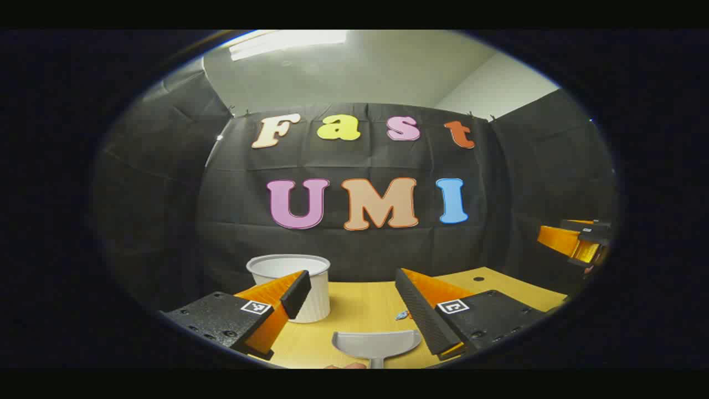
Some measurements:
Give the depth of point 412,217 relative to the camera. Report lengths in inches.
Answer:
28.6
Please tell me the depth of point 348,143 as seen from the camera. Report lengths in inches.
Answer:
29.7
Is point 326,126 out past 20 inches from the camera? Answer yes or no.
Answer:
Yes
What's the distance from my viewpoint to point 337,106? Report lengths in inches.
Answer:
31.0
